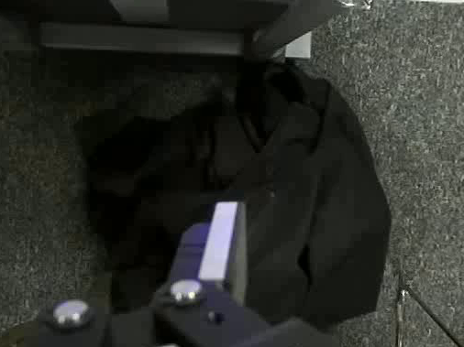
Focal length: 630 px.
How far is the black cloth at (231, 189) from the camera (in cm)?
117.1
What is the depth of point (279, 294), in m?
1.073
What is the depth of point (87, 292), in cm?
122.3
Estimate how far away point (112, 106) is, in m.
1.209
